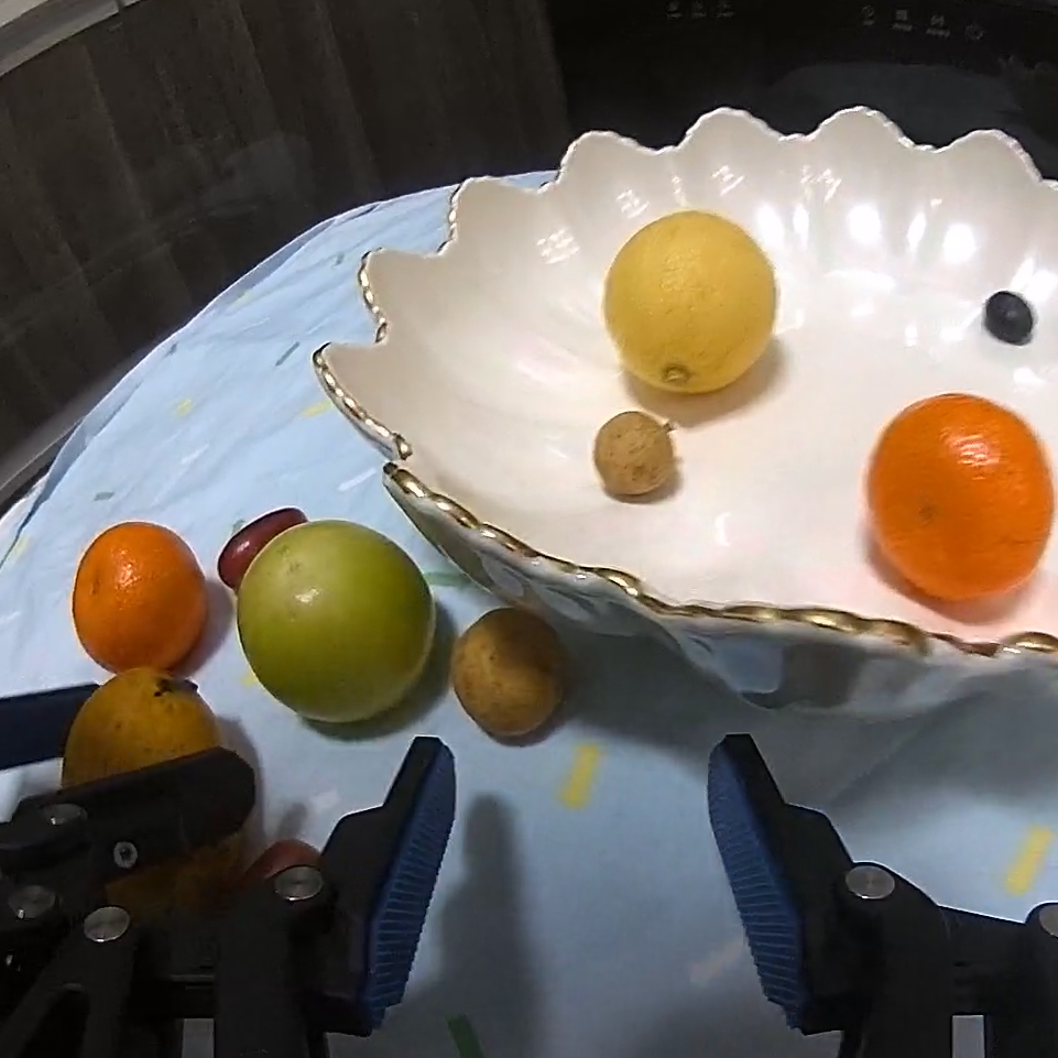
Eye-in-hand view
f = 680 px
Prompt: Turning the camera which way, right or left, would succeed in moving the lemon toward the centre of the frame?
[1] right
[2] left
Response: [1]

Prompt: After releasing the longan, which way in the camera image should the wrist move to get to the blueberry, right or left?
[1] right
[2] left
Response: [1]

Prompt: If the longan is dragged toward the blueberry, which side of the longan leads, left or right?
[1] right
[2] left
Response: [1]

Prompt: In normalised coordinates running from -1 at the right edge to +1 at the left edge, is the lemon's horizontal coordinate negative or positive?
[1] positive
[2] negative
Response: [2]

